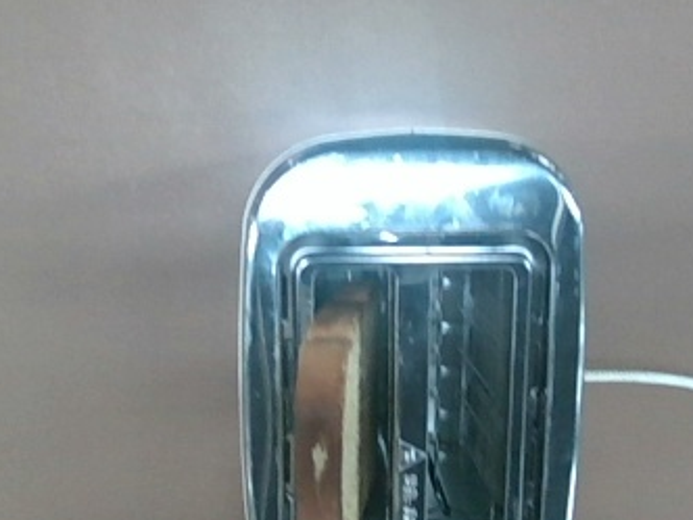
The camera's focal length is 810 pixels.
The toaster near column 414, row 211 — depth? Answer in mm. approx. 350 mm
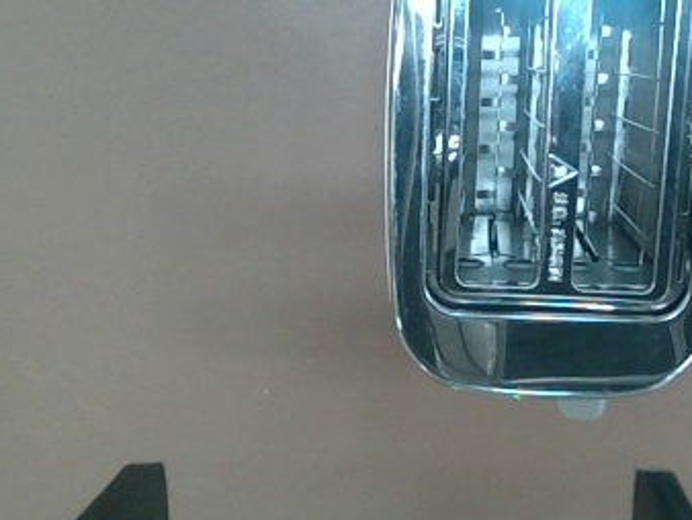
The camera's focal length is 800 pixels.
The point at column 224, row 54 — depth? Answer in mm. approx. 527 mm
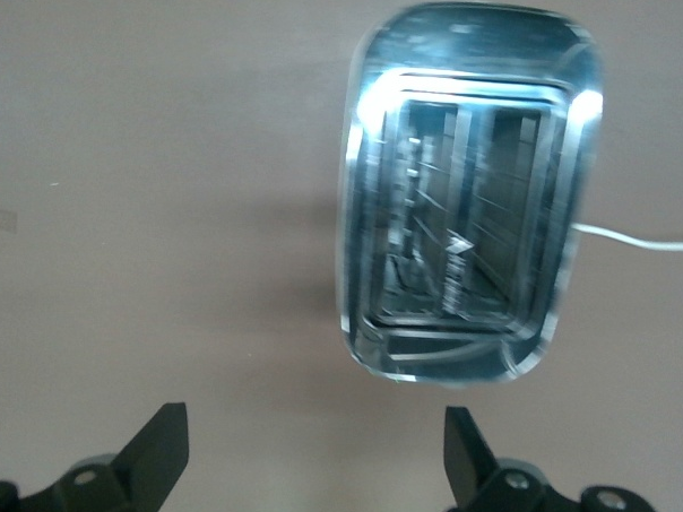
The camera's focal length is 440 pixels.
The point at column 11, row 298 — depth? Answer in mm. approx. 498 mm
